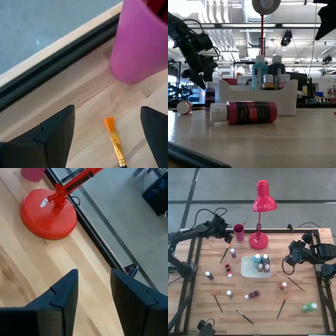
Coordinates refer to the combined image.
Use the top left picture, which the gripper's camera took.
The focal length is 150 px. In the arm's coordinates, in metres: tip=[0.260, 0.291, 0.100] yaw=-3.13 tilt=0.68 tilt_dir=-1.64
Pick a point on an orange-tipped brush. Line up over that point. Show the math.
Orange-tipped brush: pixel (114, 141)
Where the gripper would land: (98, 122)
Offset right in the image ≈ 0.018 m
Offset up in the image ≈ -0.022 m
Image right, in the arm's axes = (cos(yaw), sin(yaw)) = (cos(-3.13), sin(-3.13)) = (-1.000, -0.012)
Image up, in the arm's axes = (-sin(yaw), cos(yaw)) = (0.012, -1.000)
Move = offset right × image right + offset up × image up = 0.018 × (-1.000, -0.012) + (-0.022) × (0.012, -1.000) = (-0.018, 0.022) m
Target = tip + move = (0.260, 0.291) + (-0.018, 0.022) = (0.242, 0.313) m
Length of the move = √((-0.018)² + 0.022²) = 0.028 m
Already lined up (within 0.02 m)? 0.028 ≥ 0.02, so no
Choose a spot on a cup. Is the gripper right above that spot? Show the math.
Cup: pixel (163, 34)
Where the gripper would land: (98, 122)
Offset right in the image ≈ 0.028 m
Offset up in the image ≈ 0.039 m
Image right, in the arm's axes = (cos(yaw), sin(yaw)) = (cos(-3.13), sin(-3.13)) = (-1.000, -0.012)
Image up, in the arm's axes = (-sin(yaw), cos(yaw)) = (0.012, -1.000)
Move = offset right × image right + offset up × image up = 0.028 × (-1.000, -0.012) + 0.039 × (0.012, -1.000) = (-0.028, -0.039) m
Target = tip + move = (0.260, 0.291) + (-0.028, -0.039) = (0.232, 0.252) m
Length of the move = √((-0.028)² + (-0.039)²) = 0.048 m
Lined up (within 0.02 m)? 0.048 ≥ 0.02, so no
